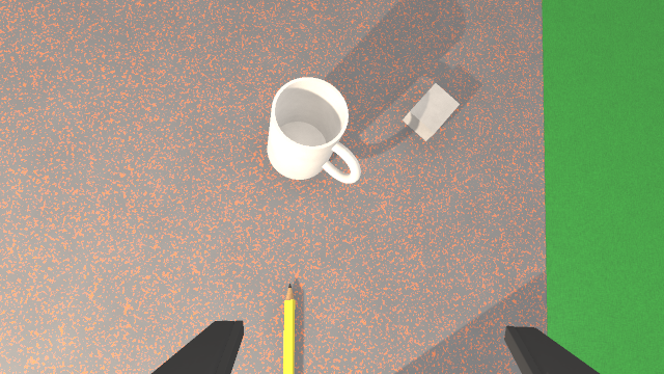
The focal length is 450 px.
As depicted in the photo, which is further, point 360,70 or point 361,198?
point 360,70

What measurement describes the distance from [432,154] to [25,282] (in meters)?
0.44

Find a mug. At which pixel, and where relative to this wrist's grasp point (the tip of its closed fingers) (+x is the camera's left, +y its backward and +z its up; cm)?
(309, 125), offset (3.8, -36.5, 11.2)

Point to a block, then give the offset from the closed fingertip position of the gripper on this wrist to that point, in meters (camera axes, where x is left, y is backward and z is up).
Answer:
(431, 112), offset (-0.100, -0.371, 0.127)

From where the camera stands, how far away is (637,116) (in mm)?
1420

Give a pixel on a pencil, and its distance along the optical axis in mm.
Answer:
[288, 334], 438 mm

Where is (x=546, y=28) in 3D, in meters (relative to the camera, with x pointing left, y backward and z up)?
(-0.690, -1.441, 0.510)

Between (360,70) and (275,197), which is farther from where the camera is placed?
(360,70)

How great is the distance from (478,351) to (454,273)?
0.08m

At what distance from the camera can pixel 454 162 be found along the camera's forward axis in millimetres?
526

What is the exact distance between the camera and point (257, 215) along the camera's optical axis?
470mm

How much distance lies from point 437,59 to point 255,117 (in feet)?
0.78

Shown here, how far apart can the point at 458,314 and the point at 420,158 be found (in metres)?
0.18

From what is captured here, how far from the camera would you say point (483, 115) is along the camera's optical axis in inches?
21.58

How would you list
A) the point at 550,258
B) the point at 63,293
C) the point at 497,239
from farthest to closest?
the point at 550,258 → the point at 497,239 → the point at 63,293

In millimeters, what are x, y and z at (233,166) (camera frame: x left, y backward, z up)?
(105, -479, 22)

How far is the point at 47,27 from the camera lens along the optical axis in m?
0.48

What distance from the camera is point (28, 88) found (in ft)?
1.51

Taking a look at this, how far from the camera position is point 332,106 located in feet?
1.42

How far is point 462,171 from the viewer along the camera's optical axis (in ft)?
1.72
